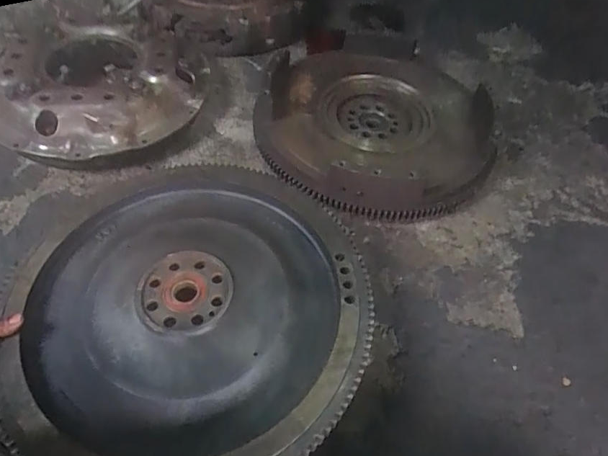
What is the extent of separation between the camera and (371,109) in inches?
37.82

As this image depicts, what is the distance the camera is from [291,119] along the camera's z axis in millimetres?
849

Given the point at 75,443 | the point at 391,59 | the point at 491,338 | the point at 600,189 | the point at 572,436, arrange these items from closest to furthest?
the point at 75,443
the point at 572,436
the point at 491,338
the point at 600,189
the point at 391,59

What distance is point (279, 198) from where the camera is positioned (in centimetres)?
69.2

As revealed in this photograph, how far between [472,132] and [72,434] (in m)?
0.829

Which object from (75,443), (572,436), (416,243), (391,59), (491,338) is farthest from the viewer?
(391,59)

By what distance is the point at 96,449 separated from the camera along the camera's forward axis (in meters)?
0.468

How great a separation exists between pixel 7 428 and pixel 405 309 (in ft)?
1.758

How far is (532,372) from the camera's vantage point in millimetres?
675

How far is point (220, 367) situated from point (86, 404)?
157 mm

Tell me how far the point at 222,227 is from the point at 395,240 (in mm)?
309

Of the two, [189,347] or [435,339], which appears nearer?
[189,347]

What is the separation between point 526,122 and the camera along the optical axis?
3.362 ft

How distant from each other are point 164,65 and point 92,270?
47.3 centimetres

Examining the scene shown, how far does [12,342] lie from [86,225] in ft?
0.670

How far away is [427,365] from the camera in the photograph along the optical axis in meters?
0.664

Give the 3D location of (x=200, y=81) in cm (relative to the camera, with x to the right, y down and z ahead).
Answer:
(-21.1, -29.8, 89.8)

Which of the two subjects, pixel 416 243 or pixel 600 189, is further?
pixel 600 189

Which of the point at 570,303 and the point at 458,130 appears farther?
the point at 458,130

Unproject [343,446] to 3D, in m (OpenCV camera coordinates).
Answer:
(0.049, 0.276, 0.576)

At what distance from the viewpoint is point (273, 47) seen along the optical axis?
1.095 m

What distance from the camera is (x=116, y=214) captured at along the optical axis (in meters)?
0.673

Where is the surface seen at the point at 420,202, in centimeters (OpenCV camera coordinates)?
(19.5, -4.4, 76.8)
